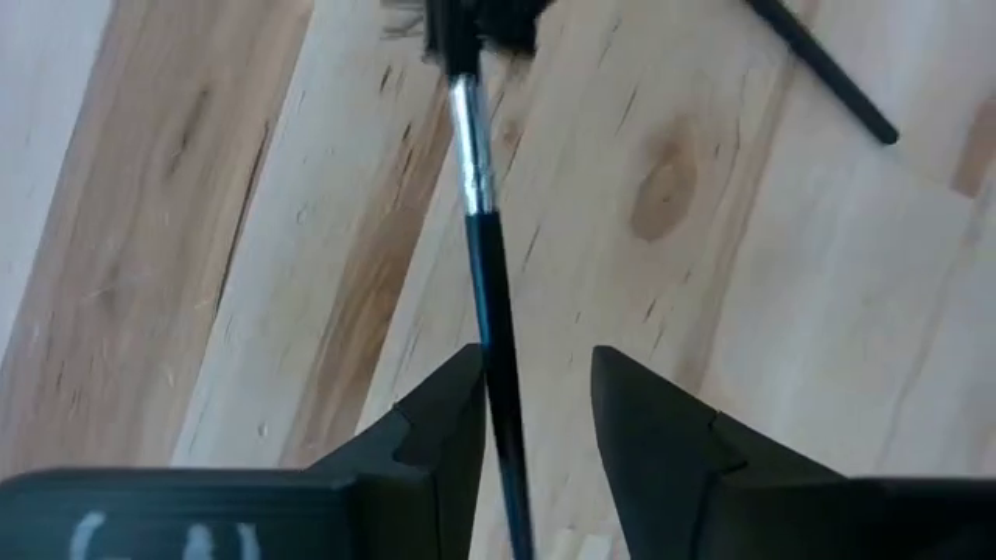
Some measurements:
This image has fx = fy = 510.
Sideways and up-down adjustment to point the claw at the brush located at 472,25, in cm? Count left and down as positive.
[+1, -7]
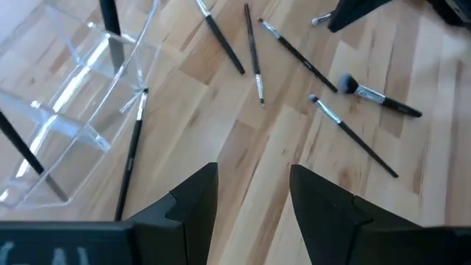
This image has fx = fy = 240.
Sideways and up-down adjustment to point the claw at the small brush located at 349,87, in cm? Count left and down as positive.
[-14, -1]
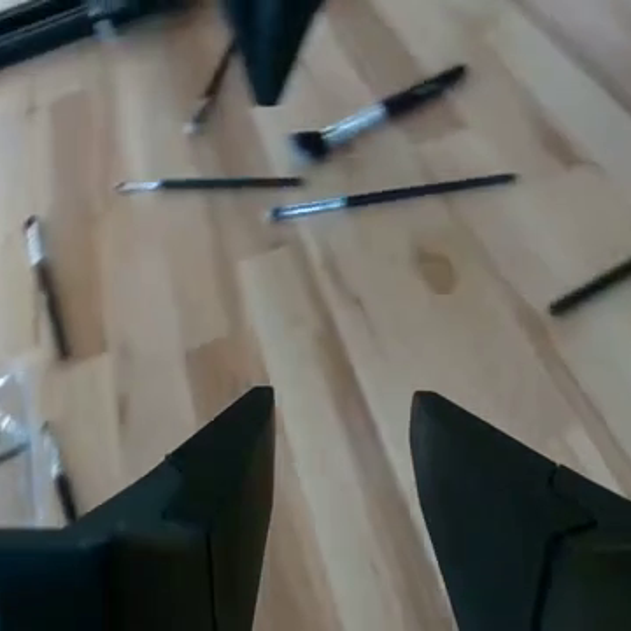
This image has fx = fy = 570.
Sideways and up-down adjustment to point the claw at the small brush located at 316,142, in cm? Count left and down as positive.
[+0, -4]
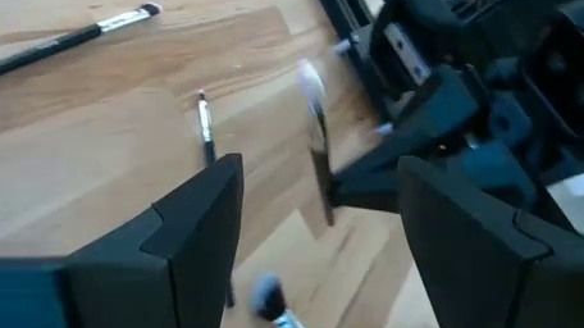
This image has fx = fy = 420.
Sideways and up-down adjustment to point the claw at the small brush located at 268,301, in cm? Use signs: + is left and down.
[+2, +15]
